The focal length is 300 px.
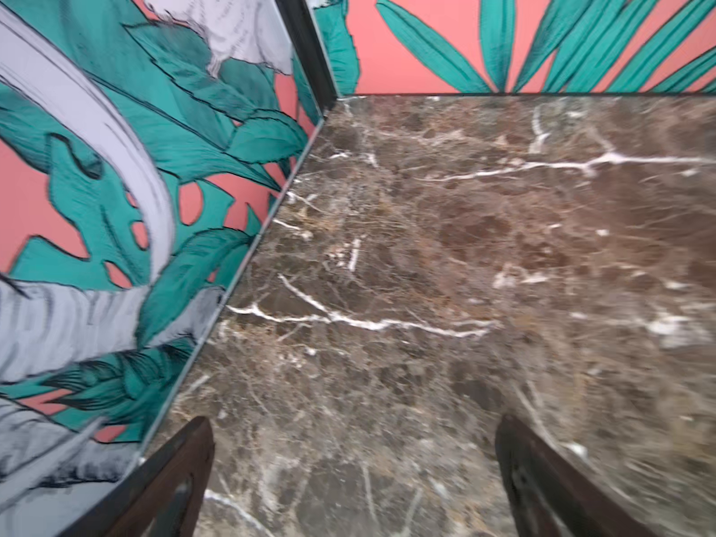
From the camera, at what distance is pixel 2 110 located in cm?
20.9

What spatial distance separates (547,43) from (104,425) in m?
0.640

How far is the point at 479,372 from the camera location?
0.844 feet

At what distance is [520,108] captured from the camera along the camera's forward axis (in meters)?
0.370

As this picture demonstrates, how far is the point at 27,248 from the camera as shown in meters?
0.236

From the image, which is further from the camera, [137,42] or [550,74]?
[550,74]

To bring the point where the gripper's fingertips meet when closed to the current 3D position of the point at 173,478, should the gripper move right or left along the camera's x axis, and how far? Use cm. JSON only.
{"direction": "left", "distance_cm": 4.5}

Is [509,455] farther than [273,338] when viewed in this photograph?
No

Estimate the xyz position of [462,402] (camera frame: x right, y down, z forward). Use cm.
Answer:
(8.5, 10.3, 25.1)

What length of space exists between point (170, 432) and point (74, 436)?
8.5 centimetres

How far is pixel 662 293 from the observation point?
24.5 centimetres

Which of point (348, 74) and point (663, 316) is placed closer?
point (663, 316)

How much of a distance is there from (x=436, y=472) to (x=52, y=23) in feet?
1.439

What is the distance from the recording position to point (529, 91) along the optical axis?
40.7cm

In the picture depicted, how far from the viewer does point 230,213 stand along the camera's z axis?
403mm

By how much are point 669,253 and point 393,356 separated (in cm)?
24.5

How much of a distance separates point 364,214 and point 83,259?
28.2 cm

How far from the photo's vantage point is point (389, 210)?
14.14 inches

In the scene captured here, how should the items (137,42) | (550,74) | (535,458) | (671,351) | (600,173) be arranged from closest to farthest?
(535,458) < (671,351) < (137,42) < (600,173) < (550,74)

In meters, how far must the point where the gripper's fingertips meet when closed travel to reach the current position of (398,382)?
0.185

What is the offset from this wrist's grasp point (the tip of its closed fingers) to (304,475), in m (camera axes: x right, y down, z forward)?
(-0.044, 0.117, 0.165)

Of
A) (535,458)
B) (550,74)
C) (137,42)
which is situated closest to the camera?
(535,458)

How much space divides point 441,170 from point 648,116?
21.1 centimetres

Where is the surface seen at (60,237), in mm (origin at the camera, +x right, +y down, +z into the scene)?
(-256, -25, 253)

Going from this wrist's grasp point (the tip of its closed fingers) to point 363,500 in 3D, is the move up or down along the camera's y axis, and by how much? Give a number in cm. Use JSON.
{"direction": "down", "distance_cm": 12.2}

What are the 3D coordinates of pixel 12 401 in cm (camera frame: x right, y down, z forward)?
(-28.8, 10.4, 24.7)

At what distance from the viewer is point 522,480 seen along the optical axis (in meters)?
0.085
